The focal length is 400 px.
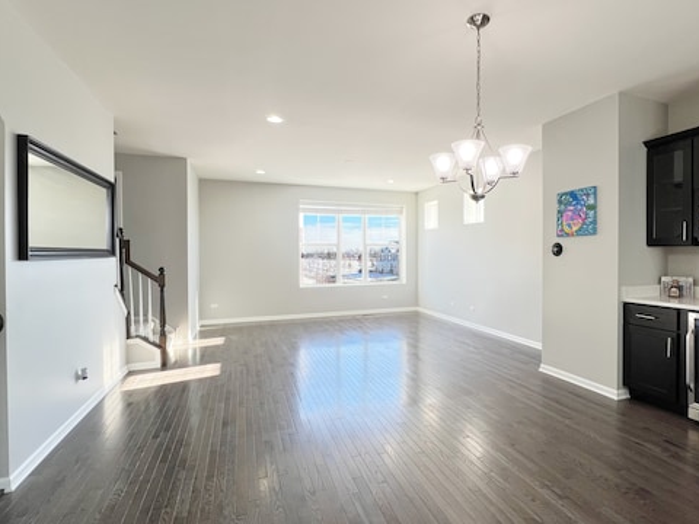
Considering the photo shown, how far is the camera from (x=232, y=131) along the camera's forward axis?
4.99 m

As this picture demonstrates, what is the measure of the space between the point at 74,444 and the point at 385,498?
2.41 meters

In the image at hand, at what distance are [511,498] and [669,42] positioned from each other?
3.25 m

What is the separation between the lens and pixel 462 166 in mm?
2709

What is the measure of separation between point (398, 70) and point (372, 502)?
10.1 feet

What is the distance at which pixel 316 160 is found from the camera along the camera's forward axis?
635 cm

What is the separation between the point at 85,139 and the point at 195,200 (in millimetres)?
3748

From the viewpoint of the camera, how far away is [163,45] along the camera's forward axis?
9.81ft

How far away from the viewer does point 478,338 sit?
632cm

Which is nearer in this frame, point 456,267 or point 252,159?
point 252,159

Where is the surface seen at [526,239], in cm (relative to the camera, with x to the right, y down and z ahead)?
(269, -34, 577)

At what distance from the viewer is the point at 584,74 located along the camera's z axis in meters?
3.15

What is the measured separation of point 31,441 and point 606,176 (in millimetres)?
5045

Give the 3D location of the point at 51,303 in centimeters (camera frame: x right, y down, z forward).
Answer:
(-215, 31, 319)

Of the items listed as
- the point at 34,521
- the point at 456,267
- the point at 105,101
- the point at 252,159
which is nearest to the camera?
the point at 34,521

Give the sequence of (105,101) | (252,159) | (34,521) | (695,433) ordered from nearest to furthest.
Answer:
(34,521) < (695,433) < (105,101) < (252,159)

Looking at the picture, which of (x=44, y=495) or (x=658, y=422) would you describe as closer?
(x=44, y=495)

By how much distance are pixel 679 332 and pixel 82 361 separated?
5.14 m

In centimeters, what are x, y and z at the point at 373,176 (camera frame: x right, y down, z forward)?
(49, -162, 758)

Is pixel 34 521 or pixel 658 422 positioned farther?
pixel 658 422

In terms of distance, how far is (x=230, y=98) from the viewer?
3.92m

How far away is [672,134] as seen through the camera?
335 centimetres

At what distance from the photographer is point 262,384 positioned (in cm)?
441
